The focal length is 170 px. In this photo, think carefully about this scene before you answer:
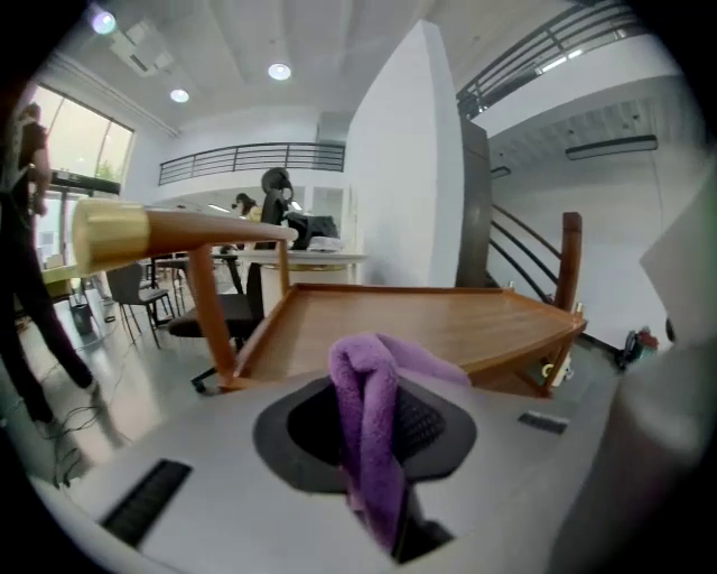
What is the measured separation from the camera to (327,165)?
3.632m

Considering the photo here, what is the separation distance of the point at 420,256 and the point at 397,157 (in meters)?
0.525

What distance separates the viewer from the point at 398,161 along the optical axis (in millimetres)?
665

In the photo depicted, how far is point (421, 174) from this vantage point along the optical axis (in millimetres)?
488

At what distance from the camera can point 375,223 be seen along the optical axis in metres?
1.027

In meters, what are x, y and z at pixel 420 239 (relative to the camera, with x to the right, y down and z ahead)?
(0.196, -0.147, 0.521)

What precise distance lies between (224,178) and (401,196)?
4.832 m

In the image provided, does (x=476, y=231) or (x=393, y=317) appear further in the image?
(x=476, y=231)

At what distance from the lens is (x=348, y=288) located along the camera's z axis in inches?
13.40

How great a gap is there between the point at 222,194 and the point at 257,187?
111.2 cm

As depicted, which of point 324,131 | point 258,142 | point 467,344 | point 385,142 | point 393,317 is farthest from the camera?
point 324,131

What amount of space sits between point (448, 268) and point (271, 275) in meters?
0.494

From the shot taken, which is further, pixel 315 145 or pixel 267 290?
pixel 315 145

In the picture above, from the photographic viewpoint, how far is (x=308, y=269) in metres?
0.392

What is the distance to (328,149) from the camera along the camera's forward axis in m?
3.560

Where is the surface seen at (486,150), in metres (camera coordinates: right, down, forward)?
(0.427, -0.452, 0.399)

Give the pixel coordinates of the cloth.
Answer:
[370,380]

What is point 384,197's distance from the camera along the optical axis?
86.0 centimetres
